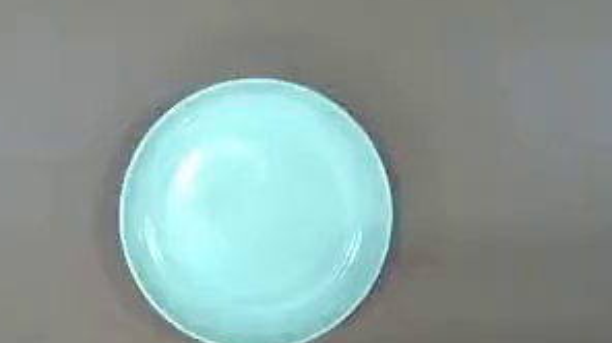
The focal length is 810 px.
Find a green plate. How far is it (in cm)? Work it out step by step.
Location: (253, 207)
Endpoints: (120, 215), (391, 215)
Size in the image = 391 − 120 = 271 px
Real size ≈ 19.9 cm
Distance from the camera = focal length × real size ÷ size in the image = 810 × 19.9 ÷ 271 = 59.5 cm
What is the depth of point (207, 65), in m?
0.594
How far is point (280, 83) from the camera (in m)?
0.576
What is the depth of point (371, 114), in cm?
60.1
